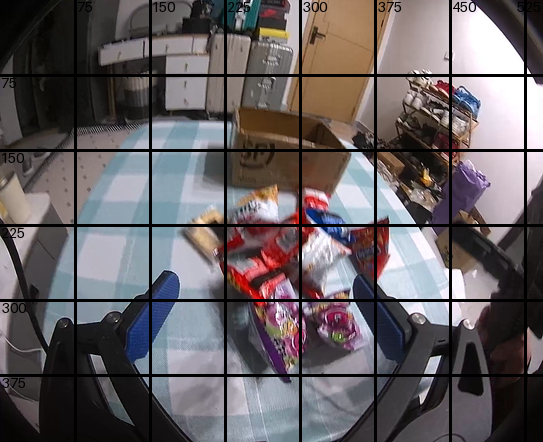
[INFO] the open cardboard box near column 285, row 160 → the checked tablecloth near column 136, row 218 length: 25.8 cm
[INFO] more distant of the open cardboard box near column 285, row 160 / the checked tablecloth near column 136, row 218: The open cardboard box
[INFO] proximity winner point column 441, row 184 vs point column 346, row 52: Point column 441, row 184
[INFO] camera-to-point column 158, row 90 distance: 144.9 cm
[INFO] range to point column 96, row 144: 114.8 cm
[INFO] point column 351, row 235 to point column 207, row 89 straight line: 168.1 cm
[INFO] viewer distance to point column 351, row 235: 31.2 cm
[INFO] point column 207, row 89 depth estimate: 146.8 cm
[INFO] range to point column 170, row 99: 144.4 cm
